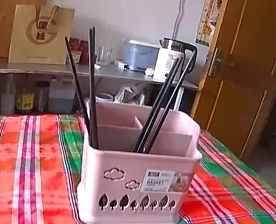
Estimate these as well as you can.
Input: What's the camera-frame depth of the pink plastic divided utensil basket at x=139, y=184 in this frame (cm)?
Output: Approximately 30.8 cm.
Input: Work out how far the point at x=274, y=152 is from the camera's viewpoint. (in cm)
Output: Approximately 313.4 cm.
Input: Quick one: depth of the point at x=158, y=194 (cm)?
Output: Approximately 32.3 cm.
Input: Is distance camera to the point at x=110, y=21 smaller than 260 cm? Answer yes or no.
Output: Yes.
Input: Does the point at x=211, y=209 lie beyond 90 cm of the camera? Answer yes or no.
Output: No.
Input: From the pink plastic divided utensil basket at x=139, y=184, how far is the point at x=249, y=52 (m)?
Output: Approximately 1.538 m.
